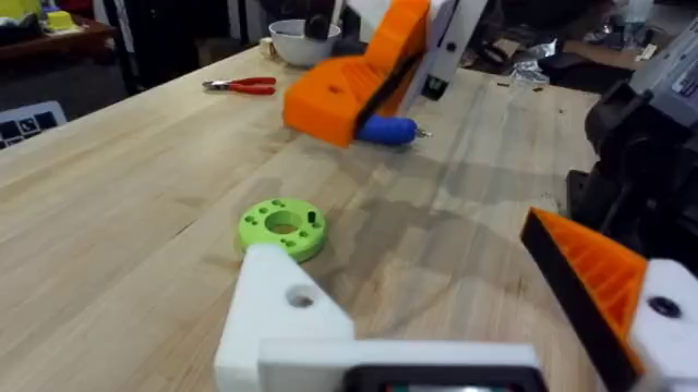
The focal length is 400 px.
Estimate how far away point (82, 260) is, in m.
0.370
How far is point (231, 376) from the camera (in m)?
0.111
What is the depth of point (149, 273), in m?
0.364
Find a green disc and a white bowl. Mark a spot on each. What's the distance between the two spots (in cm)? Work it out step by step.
Green disc: at (281, 222), depth ≈ 42.1 cm
White bowl: at (303, 50), depth ≈ 79.5 cm
Offset across the image ≈ 32.4 cm
Depth offset = 79.5 − 42.1 = 37.4 cm
Straight-line distance = √(offset across the image² + depth offset²) = √(32.4² + 37.4²) = 49.5 cm
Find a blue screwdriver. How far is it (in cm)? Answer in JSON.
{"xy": [388, 131], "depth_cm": 56.5}
